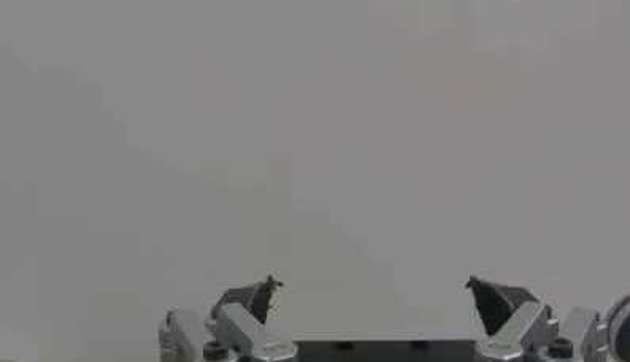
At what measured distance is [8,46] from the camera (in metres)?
0.662

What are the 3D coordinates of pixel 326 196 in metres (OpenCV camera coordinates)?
(0.014, 0.018, 0.633)

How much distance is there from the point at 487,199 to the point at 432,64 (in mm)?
173

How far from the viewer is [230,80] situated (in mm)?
634

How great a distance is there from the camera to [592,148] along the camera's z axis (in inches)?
23.44

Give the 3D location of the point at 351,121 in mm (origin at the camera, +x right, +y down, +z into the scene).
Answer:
(44, -71, 623)

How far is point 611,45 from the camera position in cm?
58.4

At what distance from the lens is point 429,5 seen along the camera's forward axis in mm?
603

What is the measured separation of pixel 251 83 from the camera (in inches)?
24.87

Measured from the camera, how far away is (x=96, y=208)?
0.666m

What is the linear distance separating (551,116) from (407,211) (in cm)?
20.4

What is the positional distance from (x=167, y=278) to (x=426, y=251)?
0.321 meters

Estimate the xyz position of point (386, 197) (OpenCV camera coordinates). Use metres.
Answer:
(0.087, 0.020, 0.626)

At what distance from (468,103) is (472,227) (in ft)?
0.484

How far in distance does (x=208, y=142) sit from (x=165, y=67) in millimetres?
104

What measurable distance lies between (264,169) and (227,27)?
175 mm

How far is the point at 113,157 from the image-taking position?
658mm

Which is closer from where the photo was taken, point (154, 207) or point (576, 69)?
point (576, 69)

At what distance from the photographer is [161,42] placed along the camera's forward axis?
0.639 m

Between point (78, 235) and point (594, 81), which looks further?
point (78, 235)
